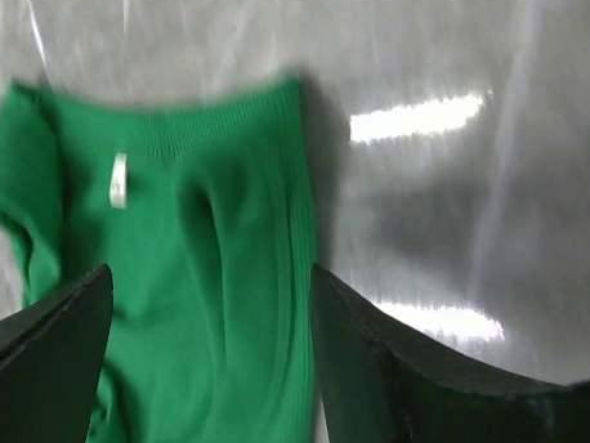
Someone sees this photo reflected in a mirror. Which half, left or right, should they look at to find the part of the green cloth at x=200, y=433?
right
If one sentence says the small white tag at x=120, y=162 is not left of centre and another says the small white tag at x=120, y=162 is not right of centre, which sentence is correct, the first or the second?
the second
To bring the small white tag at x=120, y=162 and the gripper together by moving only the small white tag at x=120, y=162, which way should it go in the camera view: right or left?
right
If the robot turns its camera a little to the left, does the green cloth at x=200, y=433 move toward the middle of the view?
yes
